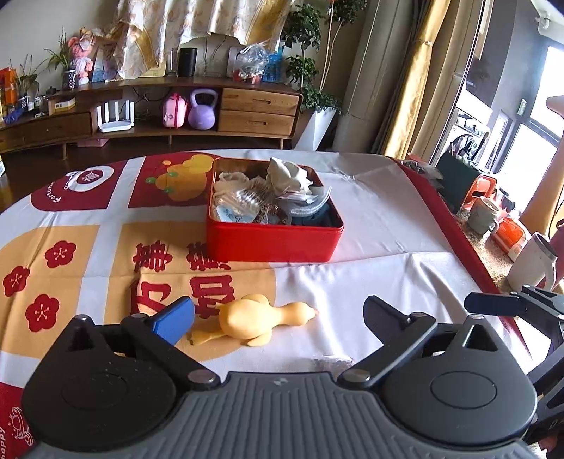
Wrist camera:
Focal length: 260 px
Q: What's the camera's distance to the spot at (418, 49)? (in centimetres)
A: 121 cm.
Q: Which is nearer in depth, the spot at (251, 357) or the spot at (319, 305)?
A: The spot at (251, 357).
Q: Is the spot at (216, 36) further away from the camera than the spot at (153, 359)? Reply YES or NO.
A: YES.
